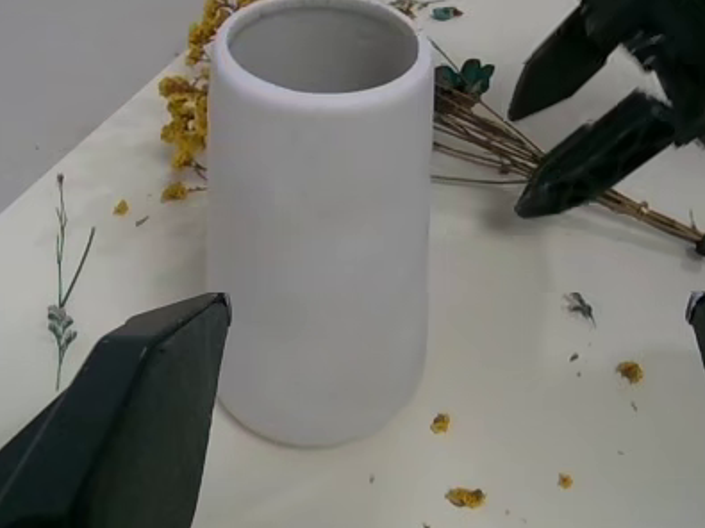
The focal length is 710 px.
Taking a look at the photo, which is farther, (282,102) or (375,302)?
(375,302)

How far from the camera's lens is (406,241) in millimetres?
200

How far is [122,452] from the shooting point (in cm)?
6.7

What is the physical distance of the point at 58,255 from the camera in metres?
0.302

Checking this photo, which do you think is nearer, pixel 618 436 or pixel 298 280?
pixel 298 280

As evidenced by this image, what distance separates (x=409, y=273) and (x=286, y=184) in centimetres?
5.4

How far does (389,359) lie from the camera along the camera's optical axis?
0.747 feet

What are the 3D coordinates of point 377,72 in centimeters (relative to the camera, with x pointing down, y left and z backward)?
(-5.4, -0.7, -19.7)

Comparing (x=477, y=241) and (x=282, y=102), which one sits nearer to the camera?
(x=282, y=102)

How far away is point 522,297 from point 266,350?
13.3 centimetres

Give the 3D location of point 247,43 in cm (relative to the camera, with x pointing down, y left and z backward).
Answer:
(-5.8, 2.7, -18.5)

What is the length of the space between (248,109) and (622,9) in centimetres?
16.4

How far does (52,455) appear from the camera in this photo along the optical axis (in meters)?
0.064

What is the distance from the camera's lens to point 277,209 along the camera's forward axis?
17.9cm

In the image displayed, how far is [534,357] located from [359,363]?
94 mm

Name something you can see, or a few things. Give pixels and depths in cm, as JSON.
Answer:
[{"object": "loose green sprig", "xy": [59, 264], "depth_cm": 29.9}]

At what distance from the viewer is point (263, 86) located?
16.3 cm

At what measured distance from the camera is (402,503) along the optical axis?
9.29 inches
